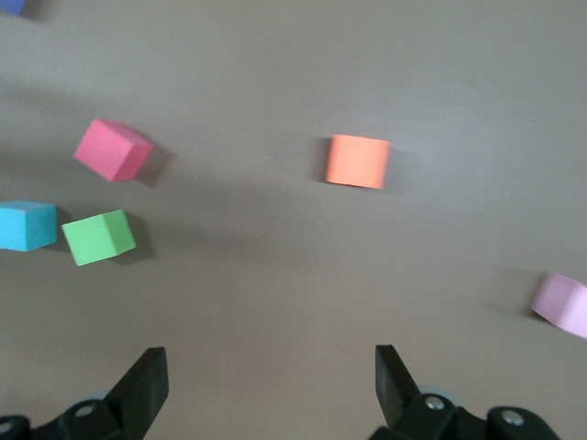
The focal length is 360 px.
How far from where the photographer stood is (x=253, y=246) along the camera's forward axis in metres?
0.53

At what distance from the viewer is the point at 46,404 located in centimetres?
59.1

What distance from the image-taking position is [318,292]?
531 millimetres

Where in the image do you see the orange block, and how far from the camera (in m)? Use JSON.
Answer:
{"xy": [358, 161], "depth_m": 0.438}

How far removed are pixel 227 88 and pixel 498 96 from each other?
0.37 meters

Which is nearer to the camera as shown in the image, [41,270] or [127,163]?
[127,163]

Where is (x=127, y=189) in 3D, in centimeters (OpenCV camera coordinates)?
(-24.9, -4.8, 52.5)

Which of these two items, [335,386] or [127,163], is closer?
[127,163]

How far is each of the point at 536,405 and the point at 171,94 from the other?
714 millimetres

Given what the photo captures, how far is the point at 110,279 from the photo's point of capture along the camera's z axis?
55.0cm

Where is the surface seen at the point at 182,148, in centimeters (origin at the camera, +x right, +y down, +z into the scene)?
(-16.2, -10.6, 50.9)

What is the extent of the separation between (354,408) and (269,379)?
0.467 ft

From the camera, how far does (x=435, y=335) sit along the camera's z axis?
53.1 cm

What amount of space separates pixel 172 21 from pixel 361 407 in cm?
63.4

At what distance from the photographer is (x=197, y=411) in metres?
0.58

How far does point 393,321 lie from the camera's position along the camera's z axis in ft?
1.74

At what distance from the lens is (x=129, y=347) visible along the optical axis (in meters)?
0.57

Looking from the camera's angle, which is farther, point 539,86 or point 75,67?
point 75,67
